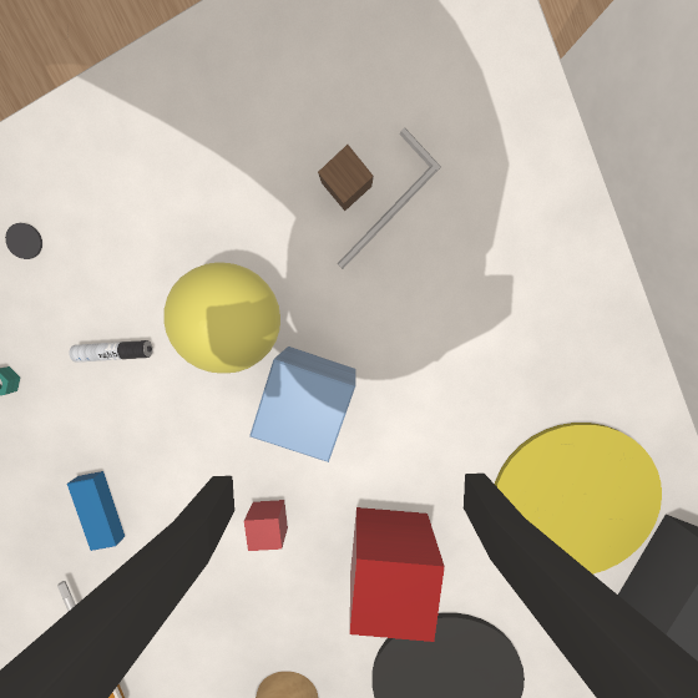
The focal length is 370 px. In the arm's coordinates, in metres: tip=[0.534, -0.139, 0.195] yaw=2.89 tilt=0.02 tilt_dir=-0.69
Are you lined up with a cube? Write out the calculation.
Cube: at (394, 575)
Where the gripper would land: (352, 391)
Offset right in the picture ≈ 0.022 m
Offset up in the picture ≈ -0.086 m
Picture right, in the arm's axes = (cos(yaw), sin(yaw)) = (cos(2.89), sin(2.89)) = (-0.969, 0.249)
Picture up, in the arm's axes = (-sin(yaw), cos(yaw)) = (-0.249, -0.969)
Move = offset right × picture right + offset up × picture up = 0.022 × (-0.969, 0.249) + (-0.086) × (-0.249, -0.969) = (0.000, 0.089) m
New position = tip + move = (0.534, -0.139) + (0.000, 0.089) = (0.534, -0.050) m
Length of the move = √(0.000² + 0.089²) = 0.089 m
Lined up (within 0.02 m)? 0.089 ≥ 0.02, so no
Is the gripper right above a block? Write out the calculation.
Block: at (304, 403)
Where the gripper would land: (352, 391)
Offset right in the picture ≈ -0.023 m
Offset up in the picture ≈ 0.006 m (measured parallel to the ground, though from here the point appears below the landing spot)
Picture right, in the arm's axes = (cos(yaw), sin(yaw)) = (cos(2.89), sin(2.89)) = (-0.969, 0.249)
Picture up, in the arm's axes = (-sin(yaw), cos(yaw)) = (-0.249, -0.969)
Move = offset right × picture right + offset up × picture up = -0.023 × (-0.969, 0.249) + 0.006 × (-0.249, -0.969) = (0.021, -0.012) m
New position = tip + move = (0.534, -0.139) + (0.021, -0.012) = (0.555, -0.151) m
Length of the move = √(0.021² + (-0.012)²) = 0.024 m
Lined up (within 0.02 m)? 0.024 ≥ 0.02, so no
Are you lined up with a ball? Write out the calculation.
Ball: at (222, 318)
Where the gripper would land: (352, 391)
Offset right in the picture ≈ -0.057 m
Offset up in the picture ≈ 0.049 m
Picture right, in the arm's axes = (cos(yaw), sin(yaw)) = (cos(2.89), sin(2.89)) = (-0.969, 0.249)
Picture up, in the arm's axes = (-sin(yaw), cos(yaw)) = (-0.249, -0.969)
Move = offset right × picture right + offset up × picture up = -0.057 × (-0.969, 0.249) + 0.049 × (-0.249, -0.969) = (0.043, -0.062) m
New position = tip + move = (0.534, -0.139) + (0.043, -0.062) = (0.577, -0.201) m
Length of the move = √(0.043² + (-0.062)²) = 0.075 m
Lined up (within 0.02 m)? 0.075 ≥ 0.02, so no
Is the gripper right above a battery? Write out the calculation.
Battery: at (111, 350)
Where the gripper would land: (352, 391)
Offset right in the picture ≈ -0.139 m
Offset up in the picture ≈ 0.027 m
Picture right, in the arm's axes = (cos(yaw), sin(yaw)) = (cos(2.89), sin(2.89)) = (-0.969, 0.249)
Picture up, in the arm's axes = (-sin(yaw), cos(yaw)) = (-0.249, -0.969)
Move = offset right × picture right + offset up × picture up = -0.139 × (-0.969, 0.249) + 0.027 × (-0.249, -0.969) = (0.128, -0.061) m
New position = tip + move = (0.534, -0.139) + (0.128, -0.061) = (0.662, -0.200) m
Length of the move = √(0.128² + (-0.061)²) = 0.142 m
Lined up (within 0.02 m)? 0.142 ≥ 0.02, so no
